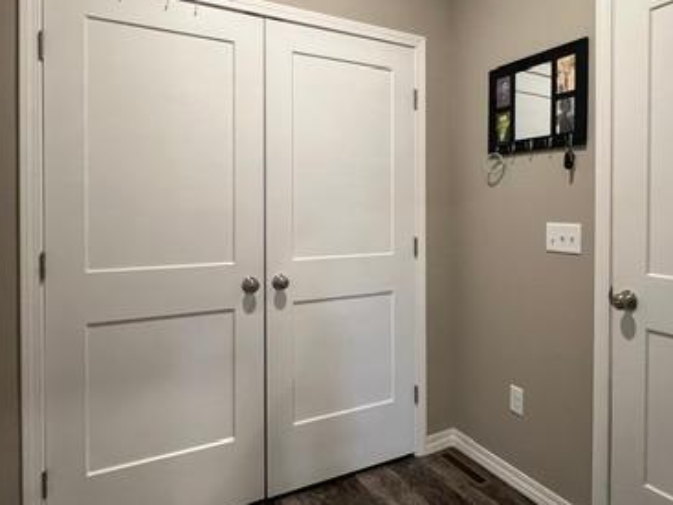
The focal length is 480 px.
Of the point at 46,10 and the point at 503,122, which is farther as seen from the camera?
the point at 503,122

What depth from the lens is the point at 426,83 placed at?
2.26 metres

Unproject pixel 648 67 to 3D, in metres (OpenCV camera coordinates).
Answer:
(1.03, -0.61, 1.42)

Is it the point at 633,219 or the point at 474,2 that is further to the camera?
the point at 474,2

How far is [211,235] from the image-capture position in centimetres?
190

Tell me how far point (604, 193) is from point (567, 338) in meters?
0.59

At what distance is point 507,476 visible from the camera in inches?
84.4

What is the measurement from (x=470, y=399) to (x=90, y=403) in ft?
5.38

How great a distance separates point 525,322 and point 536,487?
68 cm

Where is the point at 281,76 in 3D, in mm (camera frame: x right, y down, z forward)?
(-213, -733, 1944)

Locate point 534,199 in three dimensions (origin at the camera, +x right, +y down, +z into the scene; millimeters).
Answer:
(839, -228, 1902)

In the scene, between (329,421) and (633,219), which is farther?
(329,421)

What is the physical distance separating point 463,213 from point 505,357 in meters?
0.71

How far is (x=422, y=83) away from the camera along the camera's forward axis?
7.35 ft

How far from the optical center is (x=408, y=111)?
222 centimetres

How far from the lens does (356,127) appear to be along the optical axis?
6.94 feet

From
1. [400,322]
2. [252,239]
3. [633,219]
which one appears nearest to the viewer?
[633,219]

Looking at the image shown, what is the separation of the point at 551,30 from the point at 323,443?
78.4 inches

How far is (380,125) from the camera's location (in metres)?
2.17

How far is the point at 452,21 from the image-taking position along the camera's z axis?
2.29 m

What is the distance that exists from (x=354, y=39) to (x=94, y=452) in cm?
190

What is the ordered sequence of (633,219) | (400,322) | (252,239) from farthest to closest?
(400,322), (252,239), (633,219)

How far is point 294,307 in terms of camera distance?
6.83 feet
